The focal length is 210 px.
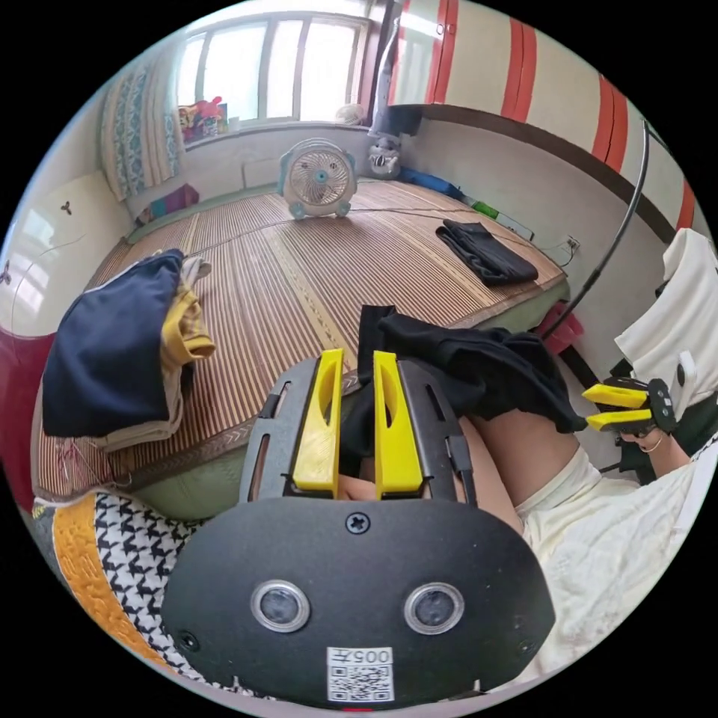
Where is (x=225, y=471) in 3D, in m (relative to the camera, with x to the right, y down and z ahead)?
(-0.227, 0.182, 0.281)

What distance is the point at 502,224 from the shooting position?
1.157 metres

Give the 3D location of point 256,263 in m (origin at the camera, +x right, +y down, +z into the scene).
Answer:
(-0.315, -0.299, 0.551)

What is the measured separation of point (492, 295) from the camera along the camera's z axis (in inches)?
23.09

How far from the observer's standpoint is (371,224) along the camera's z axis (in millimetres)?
788

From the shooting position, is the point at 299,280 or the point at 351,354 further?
the point at 299,280

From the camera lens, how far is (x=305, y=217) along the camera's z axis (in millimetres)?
790

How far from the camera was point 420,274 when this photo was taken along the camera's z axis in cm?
60.2

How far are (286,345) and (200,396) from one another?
0.201 meters

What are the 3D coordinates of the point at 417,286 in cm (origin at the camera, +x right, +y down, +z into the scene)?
(16.3, -21.8, 56.5)

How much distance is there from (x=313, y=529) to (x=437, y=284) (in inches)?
25.65

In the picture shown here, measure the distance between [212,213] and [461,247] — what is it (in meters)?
1.406

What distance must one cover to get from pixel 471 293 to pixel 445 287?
0.090 meters

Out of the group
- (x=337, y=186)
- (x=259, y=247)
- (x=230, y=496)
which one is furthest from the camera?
(x=337, y=186)

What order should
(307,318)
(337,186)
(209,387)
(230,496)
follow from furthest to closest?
(337,186) > (307,318) > (209,387) > (230,496)

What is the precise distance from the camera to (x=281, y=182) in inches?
24.38

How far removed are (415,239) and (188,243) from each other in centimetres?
100.6

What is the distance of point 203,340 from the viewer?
316 mm

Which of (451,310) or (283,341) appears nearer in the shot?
(283,341)

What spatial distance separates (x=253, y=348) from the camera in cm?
39.1

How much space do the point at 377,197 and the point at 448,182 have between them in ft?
2.743

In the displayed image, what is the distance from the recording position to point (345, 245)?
65.5cm
